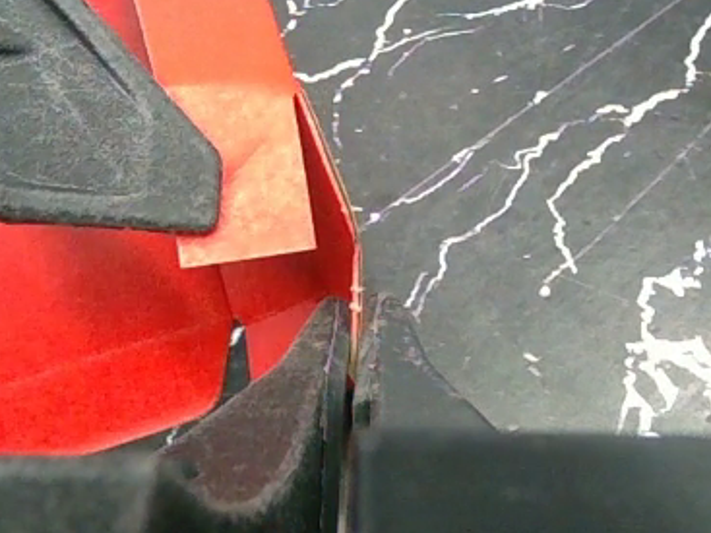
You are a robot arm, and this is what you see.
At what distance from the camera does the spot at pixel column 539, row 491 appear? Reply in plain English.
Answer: It's 33 mm away.
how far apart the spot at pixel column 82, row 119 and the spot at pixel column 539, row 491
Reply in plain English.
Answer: About 103 mm, straight-line.
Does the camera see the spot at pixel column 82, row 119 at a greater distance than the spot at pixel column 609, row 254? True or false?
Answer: false
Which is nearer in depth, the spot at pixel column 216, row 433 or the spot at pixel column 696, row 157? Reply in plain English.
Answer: The closer one is the spot at pixel column 216, row 433.
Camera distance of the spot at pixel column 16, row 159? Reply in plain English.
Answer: Maybe 116 mm.
